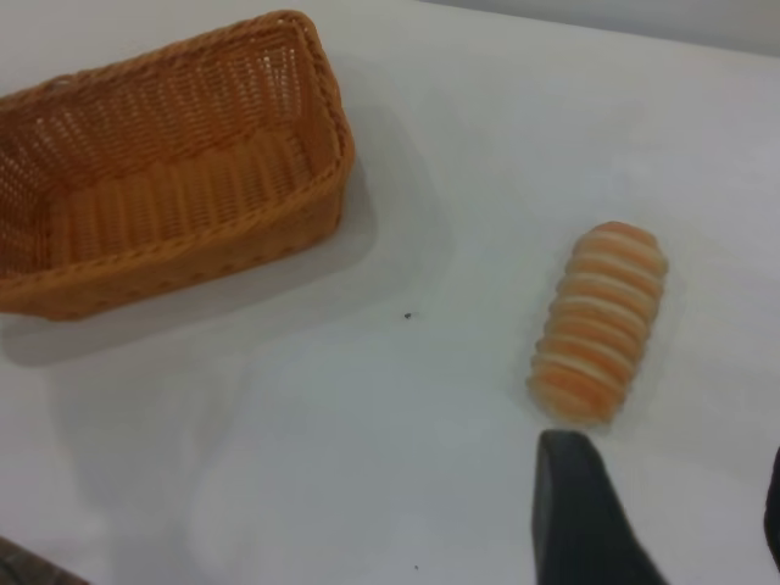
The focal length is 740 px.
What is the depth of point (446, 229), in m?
0.57
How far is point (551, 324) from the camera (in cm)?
48.3
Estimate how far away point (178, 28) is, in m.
0.77
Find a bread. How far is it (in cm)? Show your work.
Pixel: (597, 324)
Edge pixels: (550, 306), (647, 340)
Span in pixels = √((647 - 550)² + (340 - 306)²) = 103 px
Real span ≈ 6.4 cm
Distance = focal length · real span / span in pixels = 740 · 6.4 / 103 = 46.0 cm
